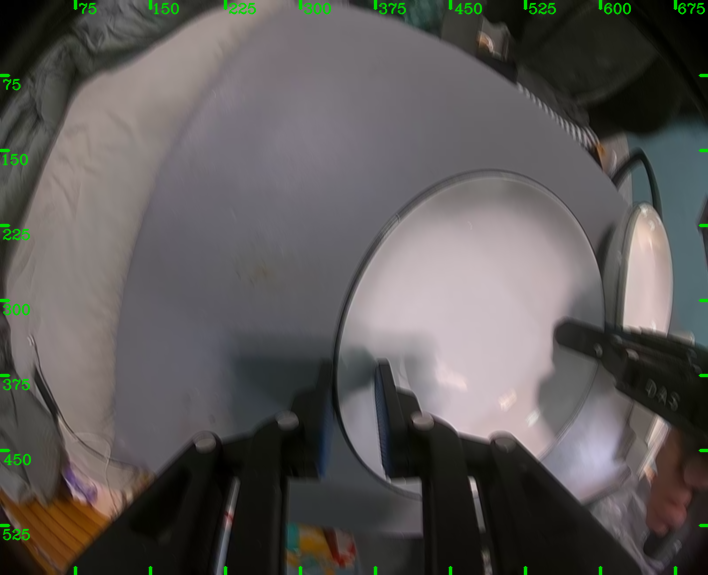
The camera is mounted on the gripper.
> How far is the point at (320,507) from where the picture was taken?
Roughly 150 mm from the viewpoint.
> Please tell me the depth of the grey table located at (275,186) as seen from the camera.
I'd say 124 mm.
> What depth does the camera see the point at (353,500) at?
Around 152 mm.
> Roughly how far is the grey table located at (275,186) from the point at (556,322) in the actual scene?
Approximately 186 mm.
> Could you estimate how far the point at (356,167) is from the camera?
129 mm or so.
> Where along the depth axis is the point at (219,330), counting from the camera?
128 mm from the camera.
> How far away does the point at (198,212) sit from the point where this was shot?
Maybe 120 mm.
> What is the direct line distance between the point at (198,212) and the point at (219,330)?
It's about 63 mm.
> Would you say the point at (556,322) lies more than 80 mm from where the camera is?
yep
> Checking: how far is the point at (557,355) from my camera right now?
I'd estimate 139 mm.
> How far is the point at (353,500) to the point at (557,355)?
That's roughly 171 mm.
